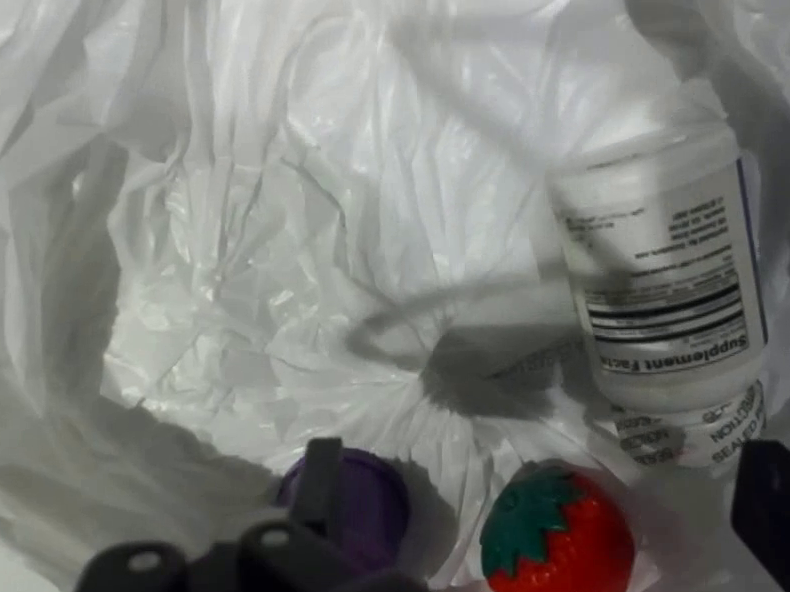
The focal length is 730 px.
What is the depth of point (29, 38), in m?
0.180
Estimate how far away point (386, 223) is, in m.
0.216
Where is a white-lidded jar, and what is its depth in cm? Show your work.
Location: (652, 210)
Opposite edges: (574, 296), (753, 255)
Size in pixels = sqrt((753 - 574)**2 + (296 - 255)**2) = 184 px
Actual size ~ 4.3 cm
Depth = focal length * actual size / size in pixels = 730 * 4.3 / 184 = 17.1 cm
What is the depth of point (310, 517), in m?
0.125
